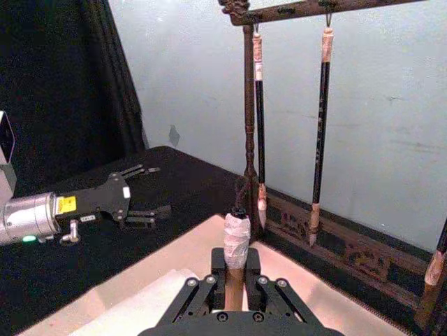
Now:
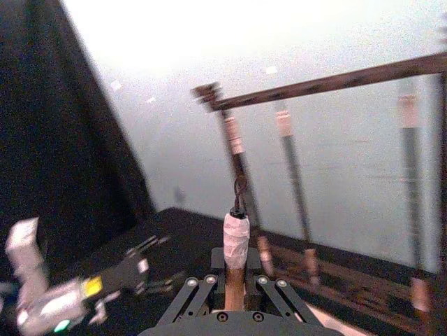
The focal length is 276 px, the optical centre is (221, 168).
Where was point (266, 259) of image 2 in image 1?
[261, 208]
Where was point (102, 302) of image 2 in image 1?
[76, 222]
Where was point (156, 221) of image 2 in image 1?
[145, 156]
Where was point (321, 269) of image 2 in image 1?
[322, 227]
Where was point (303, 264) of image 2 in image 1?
[301, 220]
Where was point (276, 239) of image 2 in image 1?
[270, 193]
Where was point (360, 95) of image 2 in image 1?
[412, 40]
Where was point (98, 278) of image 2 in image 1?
[74, 197]
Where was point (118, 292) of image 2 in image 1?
[95, 215]
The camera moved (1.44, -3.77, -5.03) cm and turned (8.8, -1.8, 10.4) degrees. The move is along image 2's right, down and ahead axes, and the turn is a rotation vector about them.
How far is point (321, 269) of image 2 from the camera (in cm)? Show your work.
Match in image 1: (322, 227)
Lens distortion: small
With the camera's turn undone = (322, 227) rotated by (-8.8, 1.8, -10.4) degrees = (350, 253)
Disparity in x = 350 - 321 = 29 px
Pixels from centre = 350 - 221 = 129 px
Depth = (focal length * move right - pixels from centre * move ahead) / disparity = (276 * 1.44 - 129 * (-5.03)) / 29 = (397.44 - (-648.87)) / 29 = 1046.31 / 29 = 36.1 cm
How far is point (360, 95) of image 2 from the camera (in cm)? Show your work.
Match in image 1: (412, 40)
Lens distortion: small
With the camera's turn undone = (412, 40) rotated by (-8.8, 1.8, -10.4) degrees = (390, 55)
Disparity in y = 55 - 95 = -40 px
Pixels from centre = 55 - 168 = -113 px
Depth = (focal length * move down - pixels from centre * move ahead) / disparity = (276 * (-3.77) - (-113) * (-5.03)) / (-40) = (-1040.52 - 568.39) / (-40) = -1608.91 / (-40) = 40.2 cm
